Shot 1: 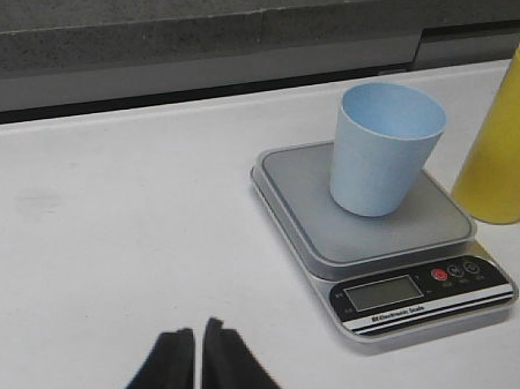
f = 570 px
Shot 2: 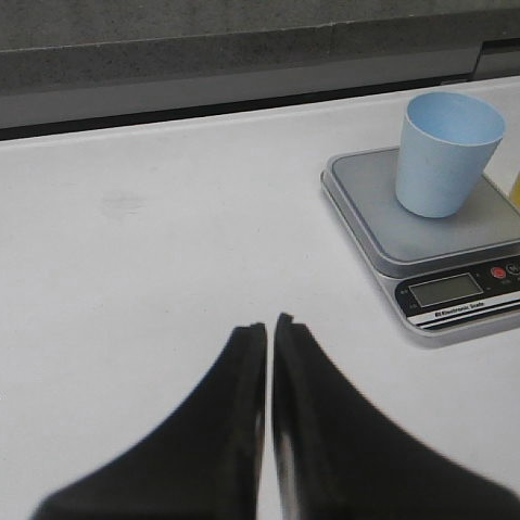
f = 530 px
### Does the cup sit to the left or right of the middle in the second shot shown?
Right.

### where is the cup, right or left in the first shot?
Right.

